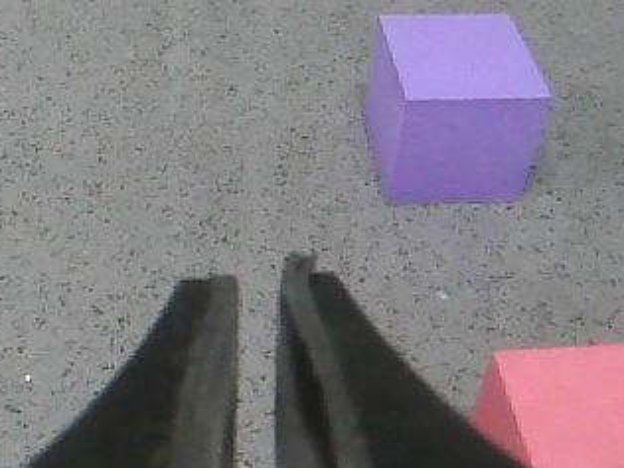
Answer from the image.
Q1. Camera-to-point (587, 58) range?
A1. 52.0 cm.

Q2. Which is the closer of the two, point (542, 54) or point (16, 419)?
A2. Point (16, 419).

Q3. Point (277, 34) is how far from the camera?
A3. 51.2 cm.

